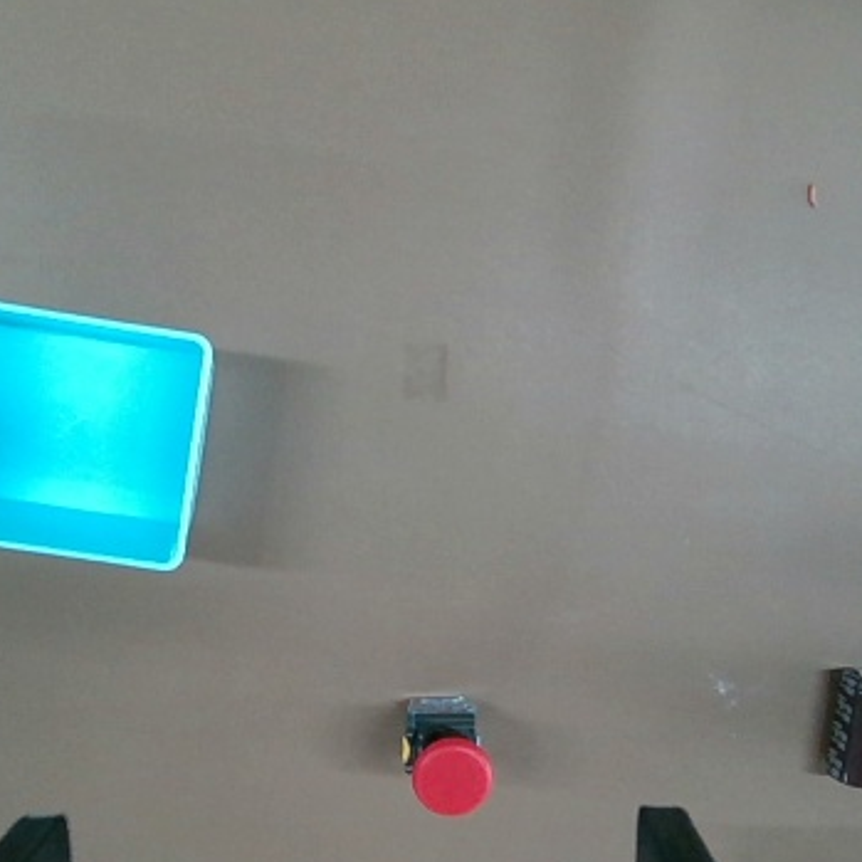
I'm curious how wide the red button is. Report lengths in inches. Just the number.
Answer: 1.5
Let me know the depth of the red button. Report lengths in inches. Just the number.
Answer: 17.9
